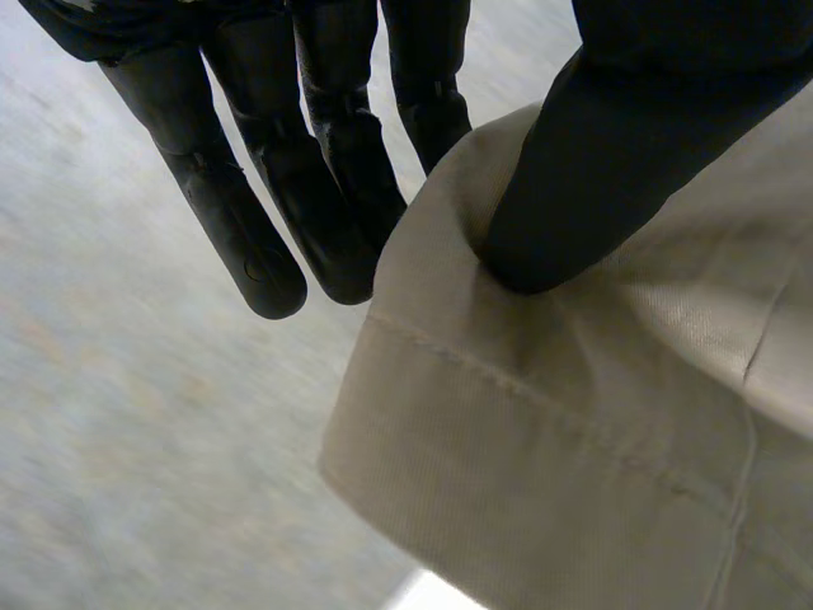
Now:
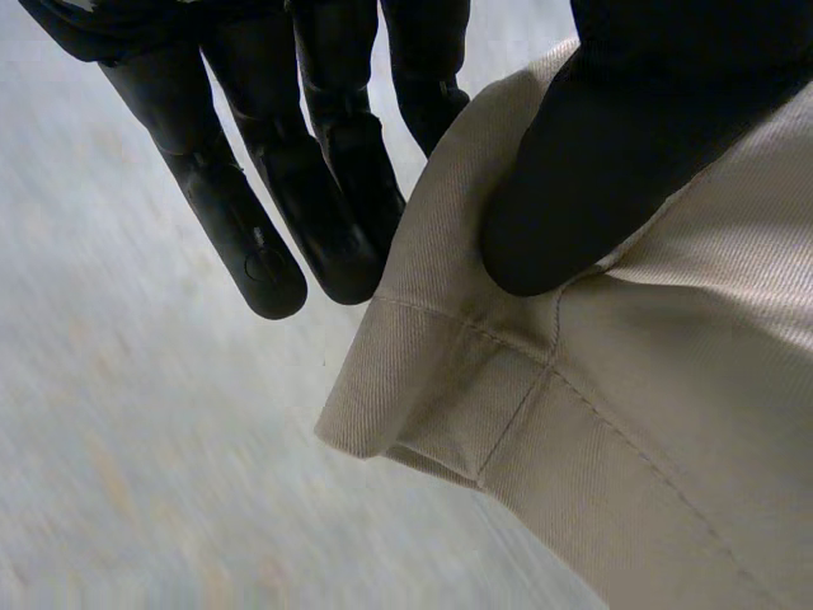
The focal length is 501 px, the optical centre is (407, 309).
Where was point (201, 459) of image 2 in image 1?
[111, 308]
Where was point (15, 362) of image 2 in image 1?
out of view
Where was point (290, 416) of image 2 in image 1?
[185, 264]
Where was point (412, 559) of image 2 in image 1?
[307, 363]
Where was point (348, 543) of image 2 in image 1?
[252, 358]
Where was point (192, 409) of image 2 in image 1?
[93, 269]
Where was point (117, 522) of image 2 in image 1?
[48, 367]
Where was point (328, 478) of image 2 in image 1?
[227, 311]
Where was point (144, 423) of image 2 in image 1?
[51, 285]
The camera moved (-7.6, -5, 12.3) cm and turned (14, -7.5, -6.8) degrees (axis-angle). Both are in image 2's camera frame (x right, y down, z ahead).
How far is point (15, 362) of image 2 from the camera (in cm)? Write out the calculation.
In image 1: out of view, so can't triangulate
Depth by eye: about 58.3 cm
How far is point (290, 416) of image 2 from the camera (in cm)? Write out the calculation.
In image 1: (185, 264)
Lens distortion: small
Without the rotation = (185, 264) rotated by (-14, 7.5, 6.8) degrees = (259, 365)
Shift in y = 365 - 416 = -51 px
Pixels from centre = 365 - 309 = 56 px
Depth = (focal length * move down - pixels from centre * move ahead) / shift = (501 * (-5) - 56 * 12.3) / (-51) = (-2505 - 688.8) / (-51) = -3193.8 / (-51) = 62.6 cm
